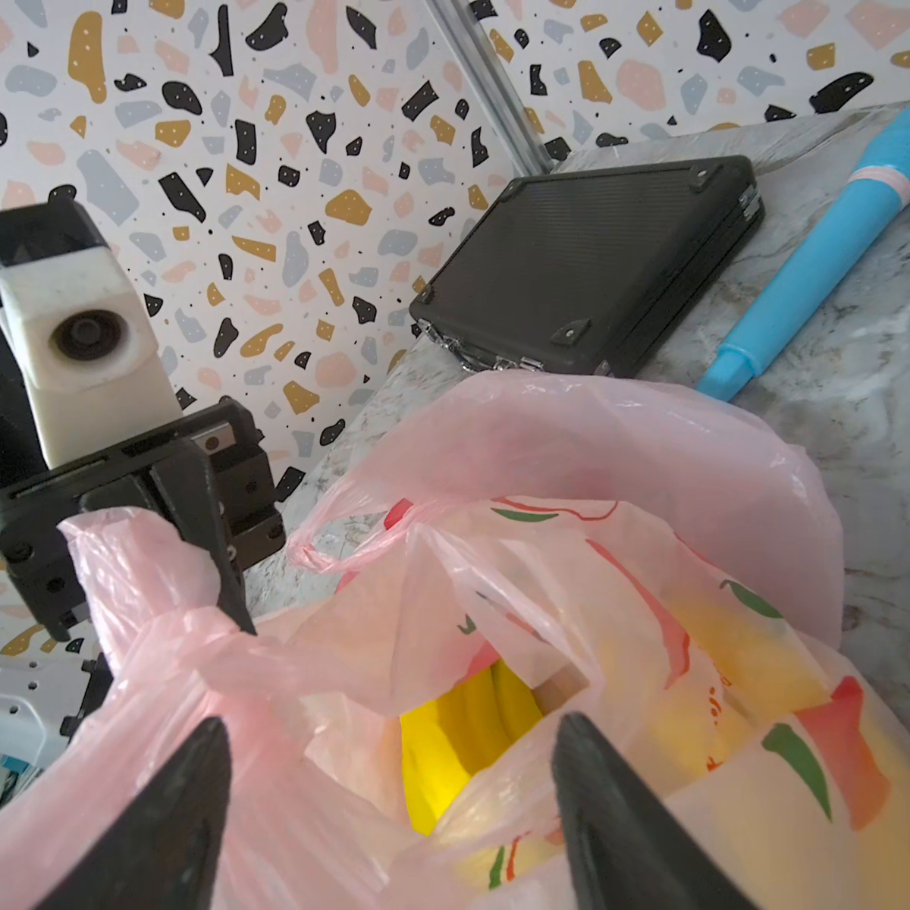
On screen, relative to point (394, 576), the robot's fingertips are lower.
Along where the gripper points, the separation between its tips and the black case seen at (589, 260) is 39.9 centimeters.
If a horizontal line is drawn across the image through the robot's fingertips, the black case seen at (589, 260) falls above it.
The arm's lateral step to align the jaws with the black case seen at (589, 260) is 16.4 centimeters right.
